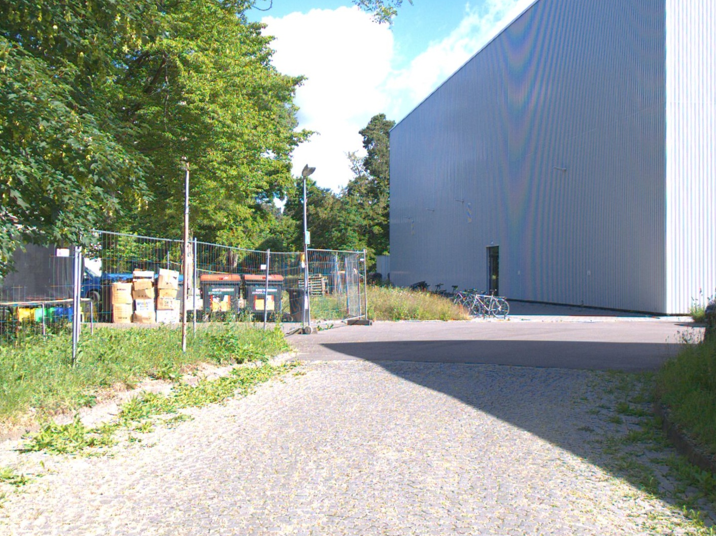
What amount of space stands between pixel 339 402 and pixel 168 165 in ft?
64.2

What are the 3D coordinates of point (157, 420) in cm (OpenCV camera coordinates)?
(-211, 153, 853)

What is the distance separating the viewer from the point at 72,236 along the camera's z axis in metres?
8.74

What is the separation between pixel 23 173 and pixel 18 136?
1.09m

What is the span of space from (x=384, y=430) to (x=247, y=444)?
4.65 ft

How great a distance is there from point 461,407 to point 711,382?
2.78m

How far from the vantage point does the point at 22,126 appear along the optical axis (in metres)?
8.02

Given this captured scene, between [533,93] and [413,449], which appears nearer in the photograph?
[413,449]

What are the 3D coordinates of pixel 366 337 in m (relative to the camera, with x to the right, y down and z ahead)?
(0.19, 1.56, 19.28)

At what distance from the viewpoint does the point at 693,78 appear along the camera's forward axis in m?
29.5

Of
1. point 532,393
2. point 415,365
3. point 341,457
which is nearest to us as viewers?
point 341,457

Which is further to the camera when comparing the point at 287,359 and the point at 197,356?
the point at 287,359

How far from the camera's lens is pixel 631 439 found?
7966 millimetres

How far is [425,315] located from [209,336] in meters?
14.8

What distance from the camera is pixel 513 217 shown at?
1756 inches

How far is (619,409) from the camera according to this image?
31.9ft

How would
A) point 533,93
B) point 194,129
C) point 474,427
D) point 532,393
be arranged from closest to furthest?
point 474,427, point 532,393, point 194,129, point 533,93

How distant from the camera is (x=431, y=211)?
61.5 meters

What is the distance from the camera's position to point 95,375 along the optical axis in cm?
972

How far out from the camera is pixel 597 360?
14.8 metres

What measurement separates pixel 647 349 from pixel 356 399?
9778mm

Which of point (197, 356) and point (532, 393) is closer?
point (532, 393)

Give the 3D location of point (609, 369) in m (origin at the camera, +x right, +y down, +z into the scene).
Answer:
(4.00, 1.54, 13.29)
